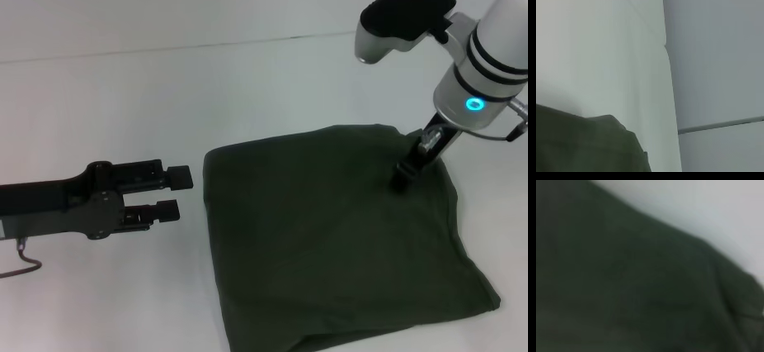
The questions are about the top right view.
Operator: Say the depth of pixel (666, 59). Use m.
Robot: 0.876 meters or so.
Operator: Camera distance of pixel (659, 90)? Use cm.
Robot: I'd say 78.3 centimeters.
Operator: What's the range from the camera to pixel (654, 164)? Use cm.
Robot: Somewhere near 68.0 centimeters.
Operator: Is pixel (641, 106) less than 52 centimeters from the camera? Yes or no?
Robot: No
